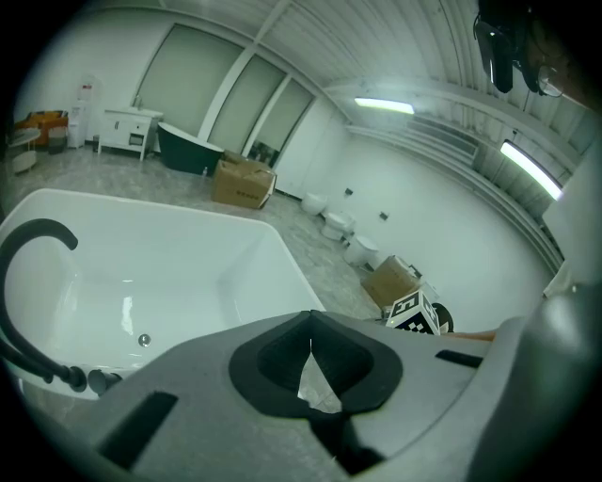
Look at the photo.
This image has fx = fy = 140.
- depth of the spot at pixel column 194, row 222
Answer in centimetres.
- 60.7 centimetres from the camera.
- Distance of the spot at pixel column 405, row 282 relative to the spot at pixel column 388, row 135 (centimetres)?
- Somewhere around 305.0 centimetres.
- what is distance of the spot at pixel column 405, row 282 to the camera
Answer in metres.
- 1.733 metres from the camera.
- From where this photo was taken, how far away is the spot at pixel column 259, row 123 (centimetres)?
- Depth: 250.3 centimetres.
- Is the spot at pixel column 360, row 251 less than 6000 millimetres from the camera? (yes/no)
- Yes.
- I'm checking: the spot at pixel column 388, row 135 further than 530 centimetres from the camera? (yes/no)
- No.
